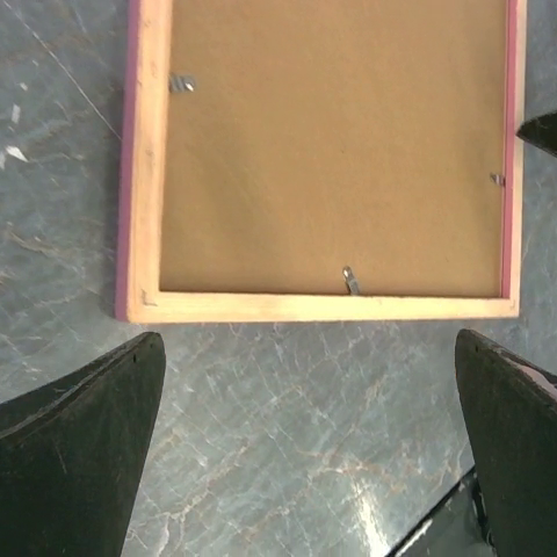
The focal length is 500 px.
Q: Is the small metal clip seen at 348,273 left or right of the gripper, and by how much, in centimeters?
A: 2.6 to the right
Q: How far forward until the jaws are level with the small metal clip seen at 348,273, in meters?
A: 0.138
